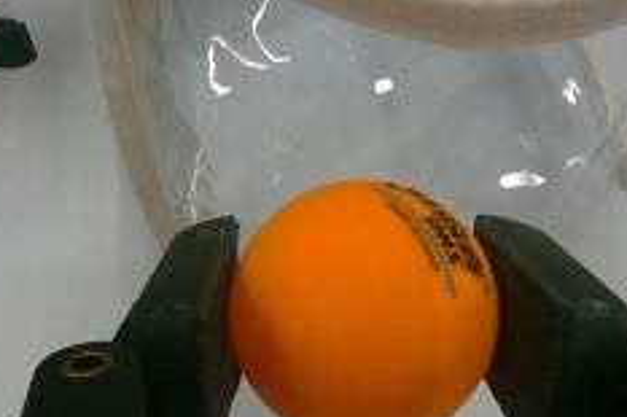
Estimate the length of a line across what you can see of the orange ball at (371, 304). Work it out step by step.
Real span ≈ 4.1 cm
Opposite edges: (269, 406), (456, 220)
Span in the image = √((456 - 269)² + (406 - 220)²) = 264 px
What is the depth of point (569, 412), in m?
0.079
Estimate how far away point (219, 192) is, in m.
0.311
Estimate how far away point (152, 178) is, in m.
0.205
